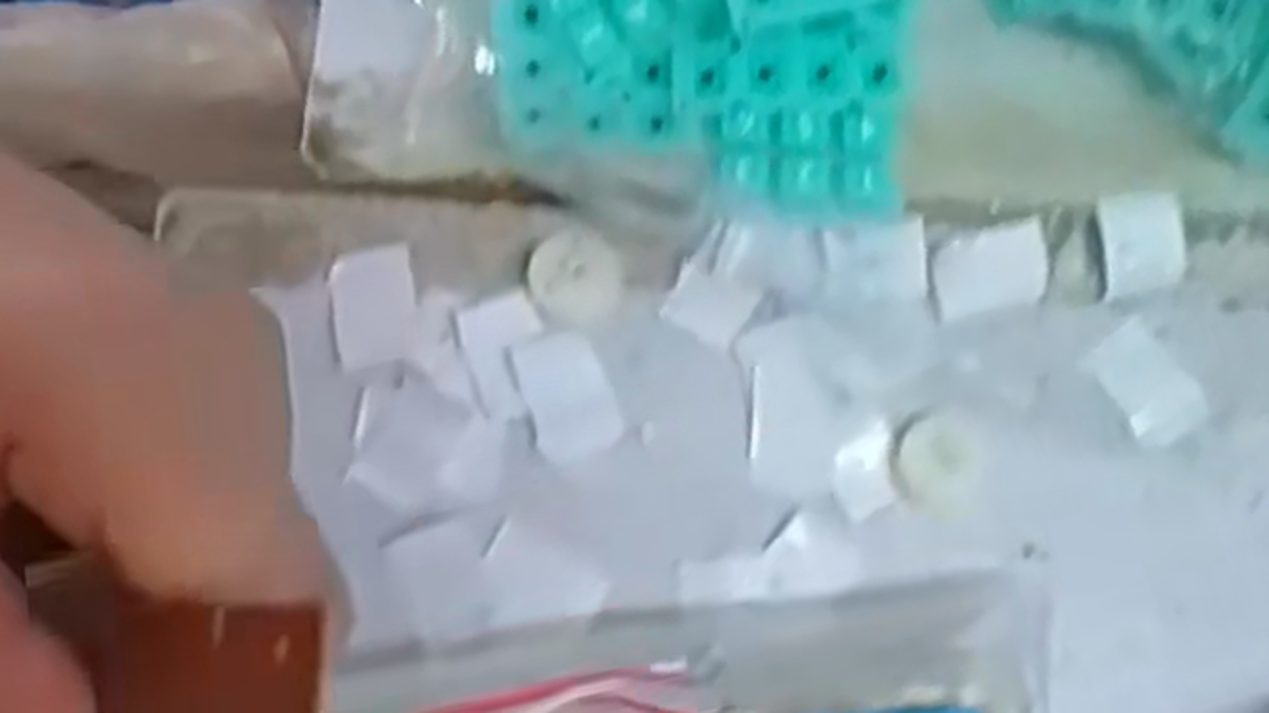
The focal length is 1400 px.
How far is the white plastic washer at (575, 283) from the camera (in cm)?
35.0
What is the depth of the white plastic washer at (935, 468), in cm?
33.7
